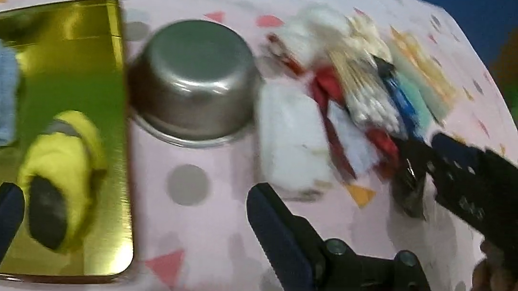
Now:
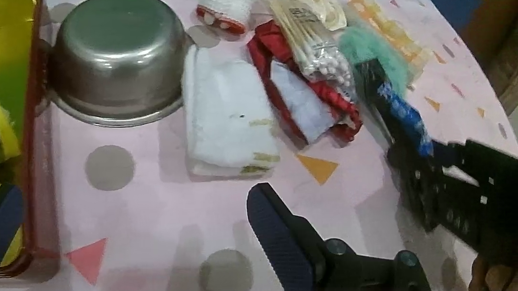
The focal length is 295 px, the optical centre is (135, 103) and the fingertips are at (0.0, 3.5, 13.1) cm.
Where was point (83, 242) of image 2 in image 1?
[162, 251]
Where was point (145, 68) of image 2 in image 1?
[223, 96]
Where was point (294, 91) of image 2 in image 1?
[347, 129]
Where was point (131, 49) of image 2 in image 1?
[213, 77]
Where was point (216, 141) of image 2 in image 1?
[284, 167]
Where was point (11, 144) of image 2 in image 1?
[101, 159]
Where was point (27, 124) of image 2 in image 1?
[124, 143]
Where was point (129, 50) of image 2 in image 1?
[211, 78]
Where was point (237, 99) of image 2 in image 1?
[301, 131]
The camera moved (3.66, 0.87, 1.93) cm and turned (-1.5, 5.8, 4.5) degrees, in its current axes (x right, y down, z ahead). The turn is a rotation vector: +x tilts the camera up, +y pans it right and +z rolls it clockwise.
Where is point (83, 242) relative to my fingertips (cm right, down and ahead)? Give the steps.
Same point in image 1: (162, 251)
Lens distortion: too large to triangulate
Depth: about 15.3 cm
Right of the camera: about -2.9 cm
Down from the camera: about 7.9 cm
Offset = (right, down, depth) - fingertips = (-2.9, 7.9, 15.3) - (0.0, 3.5, 13.1) = (-2.9, 4.4, 2.2) cm
If I closed now, would that point be between the fingertips? no
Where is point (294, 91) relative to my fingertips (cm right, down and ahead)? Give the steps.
Same point in image 1: (347, 129)
Lens distortion: too large to triangulate
Depth: about 19.0 cm
Right of the camera: about 11.5 cm
Down from the camera: about -0.9 cm
Offset = (right, down, depth) - fingertips = (11.5, -0.9, 19.0) - (0.0, 3.5, 13.1) = (11.5, -4.4, 5.9) cm
If I closed now, would that point be between the fingertips? no
